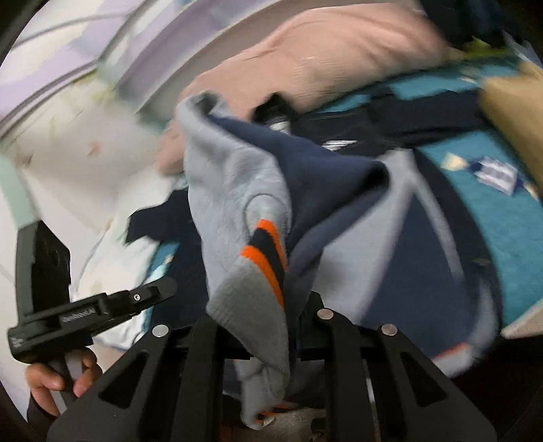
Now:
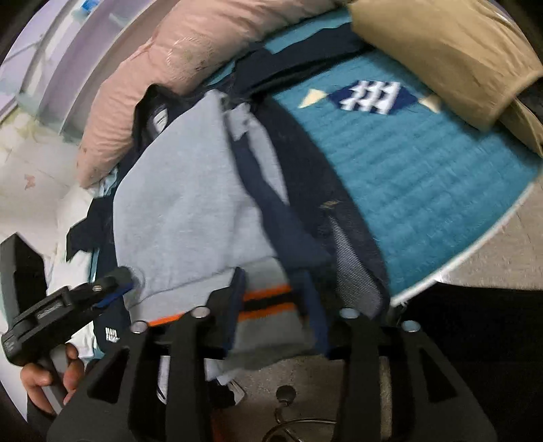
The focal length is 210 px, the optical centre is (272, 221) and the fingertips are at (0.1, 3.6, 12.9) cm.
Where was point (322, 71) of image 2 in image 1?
[456, 137]
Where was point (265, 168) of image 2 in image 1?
[434, 219]
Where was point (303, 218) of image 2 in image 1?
[465, 269]
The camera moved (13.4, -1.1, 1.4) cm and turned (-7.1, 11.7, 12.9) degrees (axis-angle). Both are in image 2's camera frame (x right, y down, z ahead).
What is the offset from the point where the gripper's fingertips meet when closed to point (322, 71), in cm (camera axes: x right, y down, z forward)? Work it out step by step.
Same point in image 1: (456, 137)
Lens distortion: too large to triangulate
Depth by eye: about 22.7 cm
Right of the camera: about 6.9 cm
Down from the camera: about -20.4 cm
From the fingertips = (right, down, depth) - fingertips = (6.9, -20.4, 22.7) - (0.1, 3.6, 12.9) = (6.8, -24.0, 9.8) cm
Between the fingers? no
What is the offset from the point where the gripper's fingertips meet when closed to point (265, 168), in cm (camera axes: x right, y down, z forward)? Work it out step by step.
Same point in image 1: (434, 219)
Lens distortion: too large to triangulate
Depth by eye: about 19.2 cm
Right of the camera: about -0.6 cm
Down from the camera: about -5.0 cm
From the fingertips = (right, down, depth) - fingertips = (-0.6, -5.0, 19.2) - (0.1, 3.6, 12.9) = (-0.7, -8.6, 6.3) cm
Between the fingers? no
